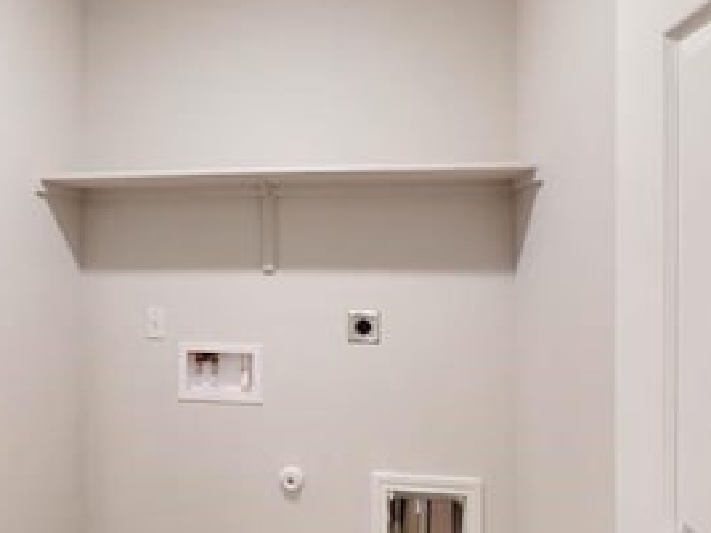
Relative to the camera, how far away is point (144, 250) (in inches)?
95.0

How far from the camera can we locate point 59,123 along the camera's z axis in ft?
7.39

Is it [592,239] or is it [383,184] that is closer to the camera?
[592,239]

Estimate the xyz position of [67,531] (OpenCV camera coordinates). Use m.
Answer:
(-1.02, 0.93, 2.33)

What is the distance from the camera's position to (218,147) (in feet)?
7.87

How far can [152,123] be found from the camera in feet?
7.93

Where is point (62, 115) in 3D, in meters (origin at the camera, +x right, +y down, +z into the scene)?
(-1.03, -0.53, 2.27)

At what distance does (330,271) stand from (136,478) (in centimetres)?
103

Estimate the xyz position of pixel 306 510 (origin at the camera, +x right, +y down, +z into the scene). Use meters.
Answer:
(-0.19, 0.85, 2.40)

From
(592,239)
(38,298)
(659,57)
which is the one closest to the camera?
(659,57)

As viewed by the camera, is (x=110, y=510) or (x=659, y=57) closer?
(x=659, y=57)

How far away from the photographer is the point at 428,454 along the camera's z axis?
2.36 meters

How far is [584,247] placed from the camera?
1.66 meters

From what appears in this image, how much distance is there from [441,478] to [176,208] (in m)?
1.31

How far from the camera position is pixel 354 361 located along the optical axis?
2.37 meters

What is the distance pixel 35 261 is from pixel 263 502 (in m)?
1.14

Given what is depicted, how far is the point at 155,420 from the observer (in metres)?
2.42

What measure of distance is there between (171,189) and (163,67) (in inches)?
17.7

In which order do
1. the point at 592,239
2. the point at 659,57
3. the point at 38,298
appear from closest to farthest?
the point at 659,57 → the point at 592,239 → the point at 38,298

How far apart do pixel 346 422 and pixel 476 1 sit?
150 cm

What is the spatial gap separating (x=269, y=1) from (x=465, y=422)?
161 centimetres

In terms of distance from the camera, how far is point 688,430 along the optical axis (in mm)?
741

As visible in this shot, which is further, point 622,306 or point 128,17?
point 128,17
